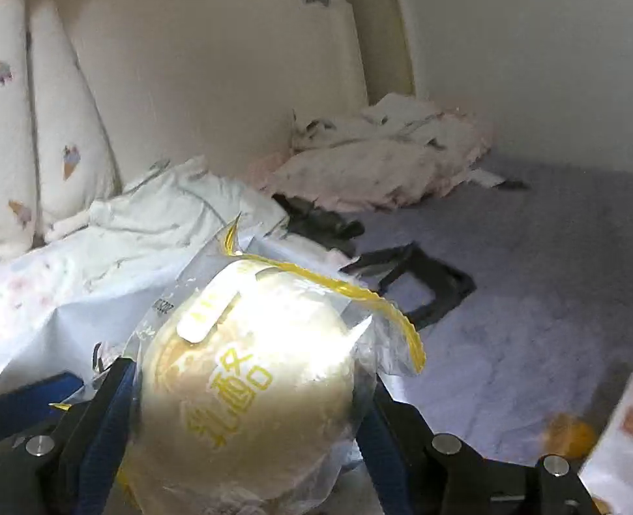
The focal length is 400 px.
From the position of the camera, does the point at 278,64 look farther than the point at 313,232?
Yes

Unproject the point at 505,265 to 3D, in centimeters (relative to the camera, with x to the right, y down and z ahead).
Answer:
(27.7, 1.0, 54.0)

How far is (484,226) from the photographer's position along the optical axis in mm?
666

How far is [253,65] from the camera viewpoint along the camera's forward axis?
827 millimetres

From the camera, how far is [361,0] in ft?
3.54

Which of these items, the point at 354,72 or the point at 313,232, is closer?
the point at 313,232

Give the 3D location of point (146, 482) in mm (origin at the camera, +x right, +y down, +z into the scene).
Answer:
(-43, 61, 89)

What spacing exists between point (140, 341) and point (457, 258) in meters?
0.53

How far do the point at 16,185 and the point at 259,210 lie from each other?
351 millimetres

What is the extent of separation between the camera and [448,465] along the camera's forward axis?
6.9 centimetres

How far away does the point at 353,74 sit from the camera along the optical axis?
3.746ft

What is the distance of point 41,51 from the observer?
1.354ft

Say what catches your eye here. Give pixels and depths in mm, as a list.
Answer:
- purple bedcover (574, 265): 512 mm
- cream headboard (183, 36): 662 mm
- black strap (418, 271): 528 mm

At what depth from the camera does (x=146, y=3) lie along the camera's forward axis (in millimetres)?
580

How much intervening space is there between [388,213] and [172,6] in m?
0.58

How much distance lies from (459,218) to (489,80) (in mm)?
605

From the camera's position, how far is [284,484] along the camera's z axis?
3.39 inches

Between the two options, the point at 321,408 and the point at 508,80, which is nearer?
the point at 321,408
